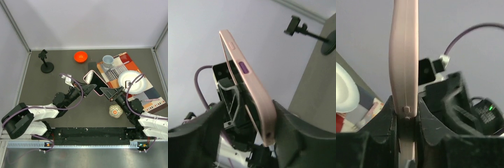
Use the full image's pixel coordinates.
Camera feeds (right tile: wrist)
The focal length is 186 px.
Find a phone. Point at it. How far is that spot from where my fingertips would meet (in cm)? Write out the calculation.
Where the fingertips would meet: pixel (407, 100), depth ≈ 14.9 cm
Phone: pixel (404, 43), depth ≈ 7.6 cm
Forward = object depth - fingertip depth = 7.6 - 14.9 = -7.3 cm
Right of the fingertips ≈ -0.2 cm
Down from the fingertips ≈ -3.3 cm
Distance = √(forward² + right² + down²) = √((-7.3)² + (-0.2)² + (-3.3)²) = 8.0 cm
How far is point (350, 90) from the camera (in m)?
0.536
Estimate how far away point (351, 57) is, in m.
0.779
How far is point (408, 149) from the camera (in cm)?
12.1
